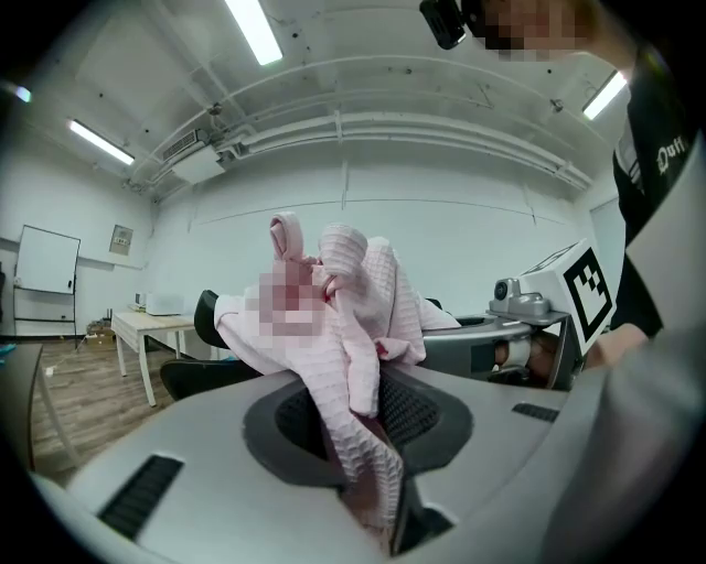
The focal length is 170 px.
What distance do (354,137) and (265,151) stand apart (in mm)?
1060

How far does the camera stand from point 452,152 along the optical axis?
1.627 m

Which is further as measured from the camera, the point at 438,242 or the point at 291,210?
the point at 291,210

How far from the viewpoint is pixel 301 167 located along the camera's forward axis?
1.810m

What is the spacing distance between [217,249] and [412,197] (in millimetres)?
2471

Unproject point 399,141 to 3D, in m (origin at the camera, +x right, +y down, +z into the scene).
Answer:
(0.600, -1.802, 1.712)

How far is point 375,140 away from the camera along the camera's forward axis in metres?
1.745

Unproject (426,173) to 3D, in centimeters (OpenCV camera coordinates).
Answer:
(84.3, -124.9, 162.1)

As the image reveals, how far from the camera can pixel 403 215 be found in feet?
5.218

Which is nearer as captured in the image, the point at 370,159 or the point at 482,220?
the point at 482,220

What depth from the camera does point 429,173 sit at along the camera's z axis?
1618 mm

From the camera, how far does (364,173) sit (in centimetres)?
170.0

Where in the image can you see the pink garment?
(354, 321)

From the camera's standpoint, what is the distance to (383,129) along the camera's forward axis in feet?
4.169

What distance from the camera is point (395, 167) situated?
1.670 m

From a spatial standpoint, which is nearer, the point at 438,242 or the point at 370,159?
the point at 438,242

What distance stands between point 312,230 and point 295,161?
1110 mm

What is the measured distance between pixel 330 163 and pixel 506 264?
233.8 cm
